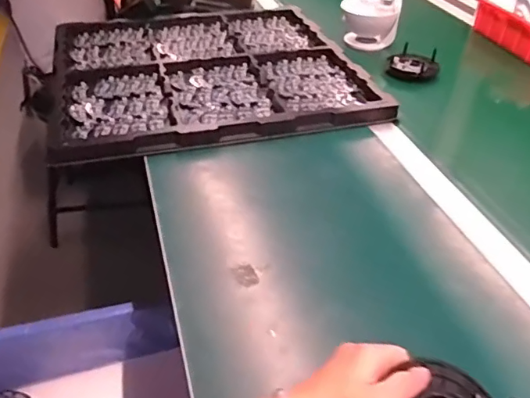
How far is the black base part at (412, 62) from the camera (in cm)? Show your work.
Edges: (386, 67), (439, 67)
True span ≈ 10.2 cm
Span in the image = 439 - 386 = 53 px
Focal length ≈ 490 px
Distance from the camera = focal length * true span / span in the image = 490 * 10.2 / 53 = 94.3 cm
